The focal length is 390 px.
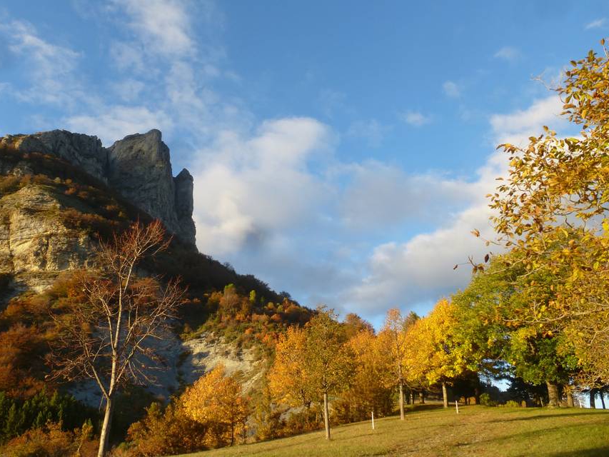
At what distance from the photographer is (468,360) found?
130 feet

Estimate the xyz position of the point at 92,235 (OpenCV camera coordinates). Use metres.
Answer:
(-37.04, 1.19, 66.12)

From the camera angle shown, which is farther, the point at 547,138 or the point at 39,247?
the point at 39,247

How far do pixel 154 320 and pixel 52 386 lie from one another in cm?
3322

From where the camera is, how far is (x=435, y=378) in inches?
1518

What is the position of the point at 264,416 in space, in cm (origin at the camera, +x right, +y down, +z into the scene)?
(-413, 1927, 3933)

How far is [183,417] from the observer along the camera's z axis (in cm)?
3385

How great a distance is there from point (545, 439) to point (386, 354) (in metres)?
22.1

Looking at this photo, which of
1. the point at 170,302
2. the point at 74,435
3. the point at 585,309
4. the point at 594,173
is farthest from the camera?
the point at 74,435

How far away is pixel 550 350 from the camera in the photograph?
3354cm

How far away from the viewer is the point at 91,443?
28.4 m

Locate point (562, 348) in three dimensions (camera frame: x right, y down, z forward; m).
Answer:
(19.54, 9.11, 29.75)

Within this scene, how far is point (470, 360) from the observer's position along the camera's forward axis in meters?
39.4

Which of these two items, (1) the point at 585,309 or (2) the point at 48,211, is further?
(2) the point at 48,211

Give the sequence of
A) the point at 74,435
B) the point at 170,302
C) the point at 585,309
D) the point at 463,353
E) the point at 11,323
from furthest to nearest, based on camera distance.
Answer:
1. the point at 11,323
2. the point at 463,353
3. the point at 74,435
4. the point at 170,302
5. the point at 585,309

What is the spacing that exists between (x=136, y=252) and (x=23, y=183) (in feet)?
270

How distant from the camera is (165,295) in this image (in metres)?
14.6

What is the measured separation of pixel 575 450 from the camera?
1534 cm

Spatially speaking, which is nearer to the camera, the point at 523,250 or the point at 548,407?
the point at 523,250

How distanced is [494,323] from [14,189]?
86393mm

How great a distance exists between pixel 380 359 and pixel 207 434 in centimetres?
1952

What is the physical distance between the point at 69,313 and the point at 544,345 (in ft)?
172

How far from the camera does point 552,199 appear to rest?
7.72 meters
